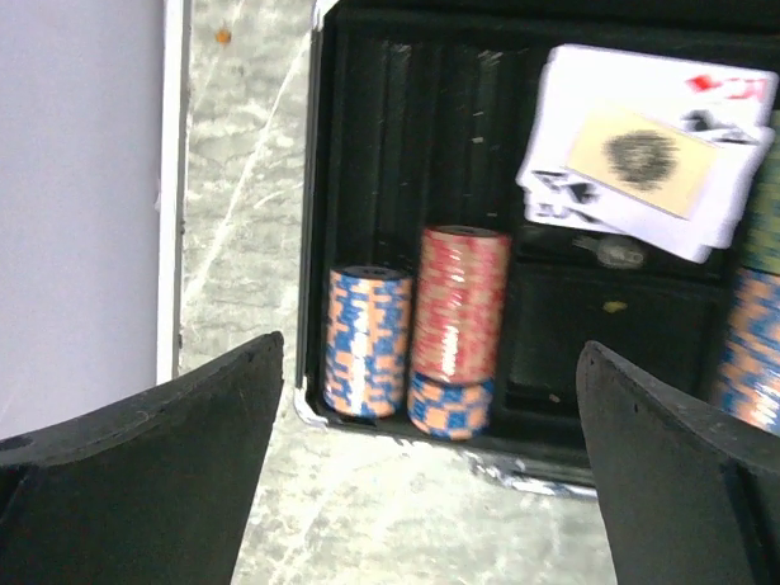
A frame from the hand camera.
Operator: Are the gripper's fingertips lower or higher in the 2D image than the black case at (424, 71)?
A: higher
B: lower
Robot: B: lower
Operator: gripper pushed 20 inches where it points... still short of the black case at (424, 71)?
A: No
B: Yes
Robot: A: No
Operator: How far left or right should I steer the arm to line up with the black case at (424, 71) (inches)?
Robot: left: 0.3 inches
